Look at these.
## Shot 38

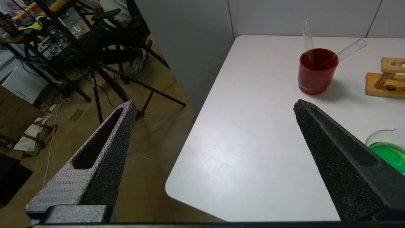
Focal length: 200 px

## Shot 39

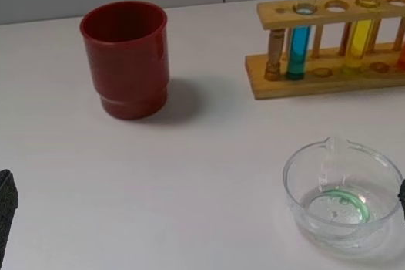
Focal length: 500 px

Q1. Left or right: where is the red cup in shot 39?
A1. left

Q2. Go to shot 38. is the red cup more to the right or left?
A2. right

